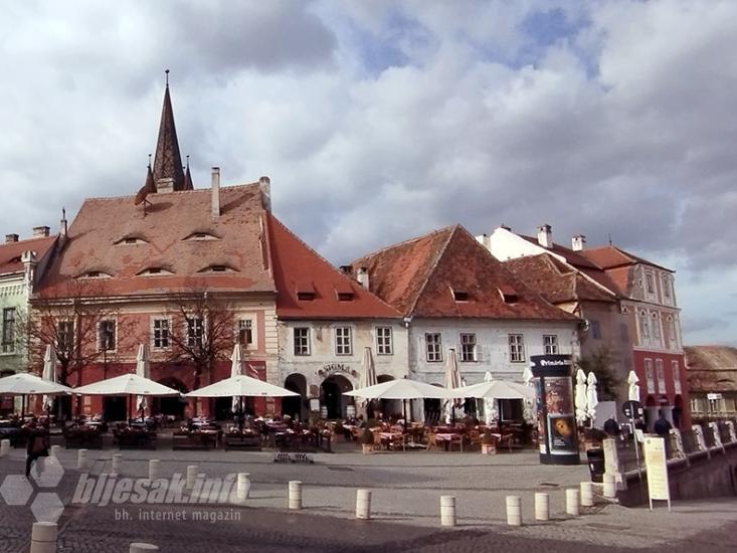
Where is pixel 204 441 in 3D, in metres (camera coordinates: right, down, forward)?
(-5.09, 5.14, 25.33)

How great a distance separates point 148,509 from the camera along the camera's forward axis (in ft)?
45.7

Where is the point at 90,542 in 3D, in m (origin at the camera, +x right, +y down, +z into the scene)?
(-3.67, 3.52, 10.78)

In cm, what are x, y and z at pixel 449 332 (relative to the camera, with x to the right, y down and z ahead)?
(415, 285, 4152)

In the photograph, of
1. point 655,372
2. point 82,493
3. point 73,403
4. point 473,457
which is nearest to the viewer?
point 82,493

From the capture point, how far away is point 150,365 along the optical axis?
38.3m

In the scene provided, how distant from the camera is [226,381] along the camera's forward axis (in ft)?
88.1

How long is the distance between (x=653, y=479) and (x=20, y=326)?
32122 millimetres

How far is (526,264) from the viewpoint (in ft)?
172

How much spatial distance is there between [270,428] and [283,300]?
13517 millimetres

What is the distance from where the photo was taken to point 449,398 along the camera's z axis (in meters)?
29.5

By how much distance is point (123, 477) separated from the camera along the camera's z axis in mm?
17688

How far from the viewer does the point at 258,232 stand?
43268 mm

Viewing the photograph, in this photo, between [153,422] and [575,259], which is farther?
[575,259]

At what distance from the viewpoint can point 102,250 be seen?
43263mm

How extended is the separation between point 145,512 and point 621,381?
38279 millimetres

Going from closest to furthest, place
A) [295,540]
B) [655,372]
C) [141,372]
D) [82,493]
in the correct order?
[295,540]
[82,493]
[141,372]
[655,372]

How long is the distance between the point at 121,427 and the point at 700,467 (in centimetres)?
1952

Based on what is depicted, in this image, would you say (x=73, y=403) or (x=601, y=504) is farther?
(x=73, y=403)

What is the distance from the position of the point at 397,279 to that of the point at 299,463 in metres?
24.7

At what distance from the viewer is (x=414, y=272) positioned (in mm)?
45180

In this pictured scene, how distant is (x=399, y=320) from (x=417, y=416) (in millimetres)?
4857
